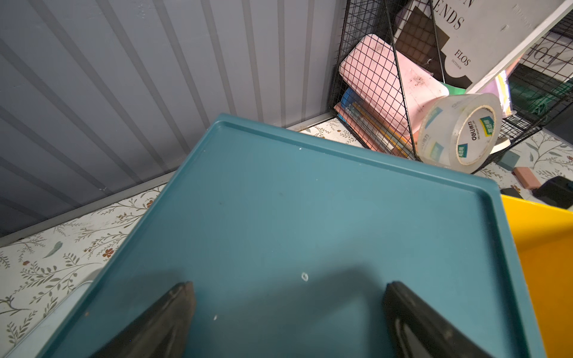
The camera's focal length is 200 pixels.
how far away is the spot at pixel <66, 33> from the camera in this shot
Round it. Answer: Around 23 centimeters.
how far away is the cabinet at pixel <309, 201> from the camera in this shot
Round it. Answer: Around 13 centimeters.
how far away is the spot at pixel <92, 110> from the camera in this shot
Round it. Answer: Around 30 centimeters.
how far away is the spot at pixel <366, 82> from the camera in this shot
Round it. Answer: Around 39 centimeters.
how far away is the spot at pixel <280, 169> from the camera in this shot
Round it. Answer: Around 14 centimeters.
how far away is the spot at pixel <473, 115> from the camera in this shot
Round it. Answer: Around 31 centimeters.
